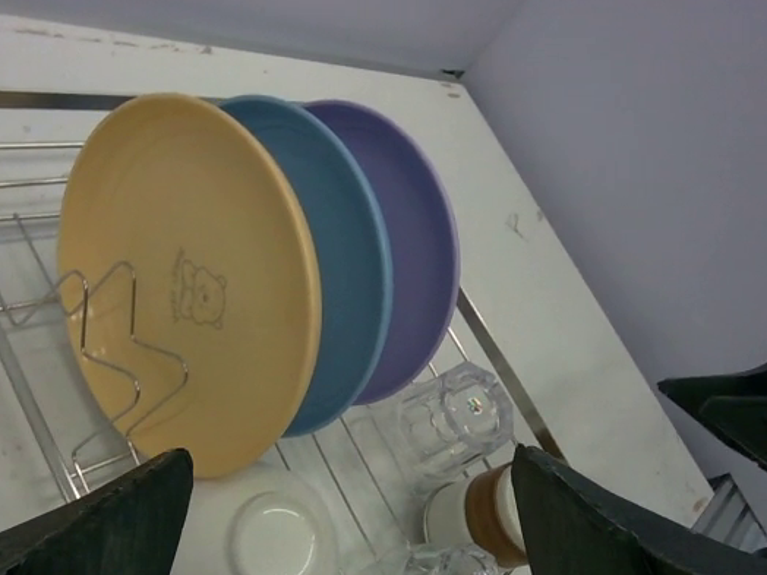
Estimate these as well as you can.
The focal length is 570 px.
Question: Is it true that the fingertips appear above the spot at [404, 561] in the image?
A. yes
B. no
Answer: A. yes

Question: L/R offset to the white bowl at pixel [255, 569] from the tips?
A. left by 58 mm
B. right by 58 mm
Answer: A. left by 58 mm

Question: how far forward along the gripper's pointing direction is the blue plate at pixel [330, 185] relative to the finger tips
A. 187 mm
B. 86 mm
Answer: A. 187 mm

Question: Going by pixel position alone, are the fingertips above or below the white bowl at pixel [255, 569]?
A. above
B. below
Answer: A. above

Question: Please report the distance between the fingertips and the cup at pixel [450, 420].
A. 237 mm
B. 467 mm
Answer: A. 237 mm

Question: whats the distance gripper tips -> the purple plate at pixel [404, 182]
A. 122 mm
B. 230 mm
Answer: B. 230 mm

